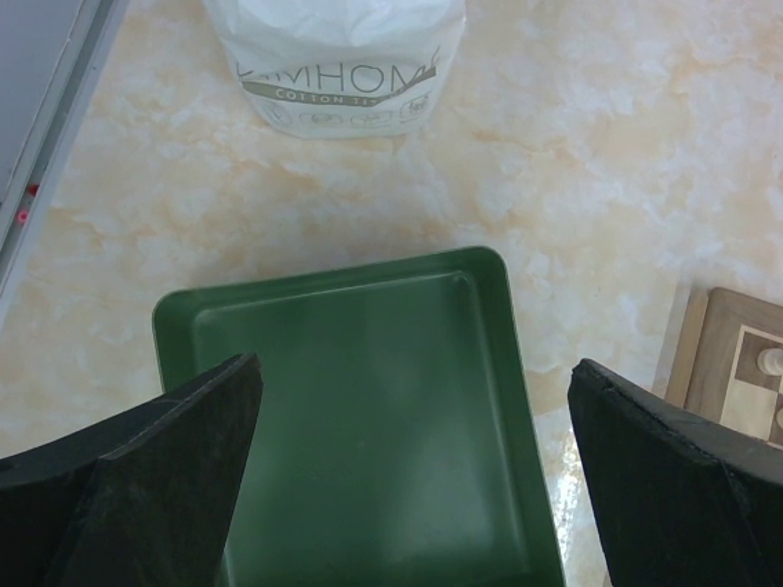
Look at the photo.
How would the fingertips need to move, in inches along the camera axes x right, y down, z forward, to reach the white pack? Give x, y, z.
Answer: (-1.2, -5.2, 3.7)
